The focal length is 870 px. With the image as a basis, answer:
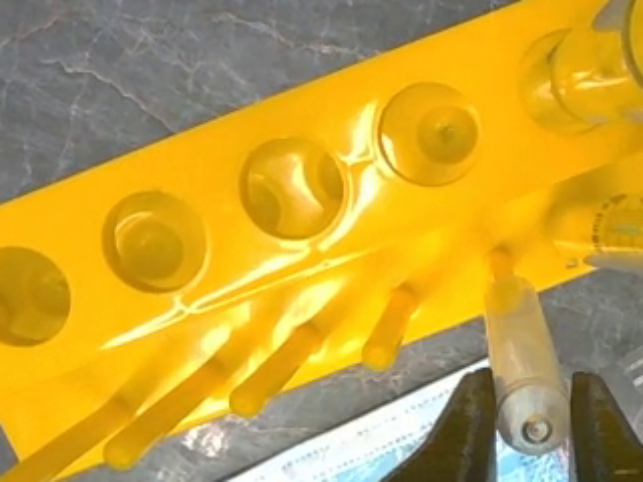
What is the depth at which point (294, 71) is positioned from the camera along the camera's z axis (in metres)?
0.28

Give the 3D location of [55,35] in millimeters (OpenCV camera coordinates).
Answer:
(-77, -62, 294)

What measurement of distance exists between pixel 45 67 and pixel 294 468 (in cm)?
14.7

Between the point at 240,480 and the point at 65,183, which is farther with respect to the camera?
the point at 240,480

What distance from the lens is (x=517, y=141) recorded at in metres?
0.18

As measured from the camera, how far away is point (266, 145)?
0.636ft

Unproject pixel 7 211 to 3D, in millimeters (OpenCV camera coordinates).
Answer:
(-64, -6, 206)

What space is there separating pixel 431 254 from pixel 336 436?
7.1cm

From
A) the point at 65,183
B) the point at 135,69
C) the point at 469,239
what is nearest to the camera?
the point at 65,183

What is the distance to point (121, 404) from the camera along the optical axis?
288 millimetres

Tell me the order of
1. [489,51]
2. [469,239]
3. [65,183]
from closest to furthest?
[489,51], [65,183], [469,239]

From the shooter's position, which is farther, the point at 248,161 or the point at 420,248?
the point at 420,248

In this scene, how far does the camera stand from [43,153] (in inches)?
11.78

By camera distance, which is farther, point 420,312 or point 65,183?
point 420,312

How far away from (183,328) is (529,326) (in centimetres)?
14.1

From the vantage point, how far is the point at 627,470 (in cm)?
9.3

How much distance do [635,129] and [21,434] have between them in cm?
21.2

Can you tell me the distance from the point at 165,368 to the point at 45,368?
0.08 m

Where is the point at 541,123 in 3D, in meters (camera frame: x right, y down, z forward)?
(0.046, -0.025, 0.179)

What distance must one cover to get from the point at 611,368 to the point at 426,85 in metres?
0.14

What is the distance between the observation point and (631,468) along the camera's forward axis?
0.09m

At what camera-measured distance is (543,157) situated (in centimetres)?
18.2

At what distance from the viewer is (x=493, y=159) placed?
18.4 cm
